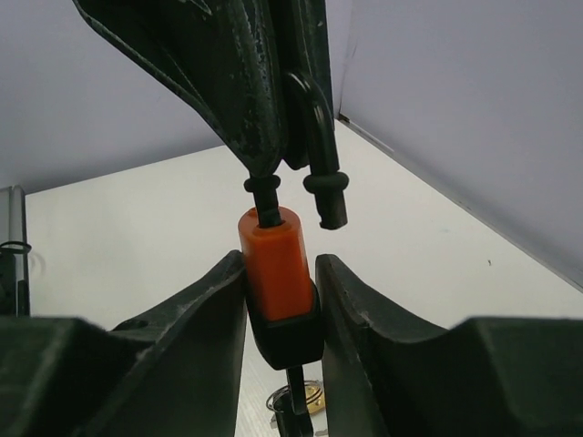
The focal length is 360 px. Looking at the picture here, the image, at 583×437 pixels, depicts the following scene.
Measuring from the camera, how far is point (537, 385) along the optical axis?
0.098 ft

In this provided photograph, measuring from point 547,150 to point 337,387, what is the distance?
604 mm

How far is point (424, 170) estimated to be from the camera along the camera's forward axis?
2.488ft

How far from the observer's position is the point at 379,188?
2.306 feet

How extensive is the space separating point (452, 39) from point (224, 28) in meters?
0.667

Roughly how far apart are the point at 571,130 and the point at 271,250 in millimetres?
593

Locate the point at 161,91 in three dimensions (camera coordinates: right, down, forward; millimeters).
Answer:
(-252, -245, 702)

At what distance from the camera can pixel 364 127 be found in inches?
35.22

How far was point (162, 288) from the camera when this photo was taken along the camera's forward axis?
50.7 cm

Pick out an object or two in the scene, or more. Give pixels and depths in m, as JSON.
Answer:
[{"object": "key", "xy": [315, 399], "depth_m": 0.395}, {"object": "lock", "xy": [276, 264], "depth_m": 0.102}]

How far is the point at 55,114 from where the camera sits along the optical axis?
0.632m

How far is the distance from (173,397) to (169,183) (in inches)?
26.61

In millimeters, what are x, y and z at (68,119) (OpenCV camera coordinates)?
(-404, -176, 648)

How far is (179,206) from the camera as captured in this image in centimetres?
64.3

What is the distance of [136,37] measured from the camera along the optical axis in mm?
98

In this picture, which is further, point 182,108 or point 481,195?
point 182,108

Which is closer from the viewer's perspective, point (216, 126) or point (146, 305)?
point (216, 126)

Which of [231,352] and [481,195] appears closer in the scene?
[231,352]
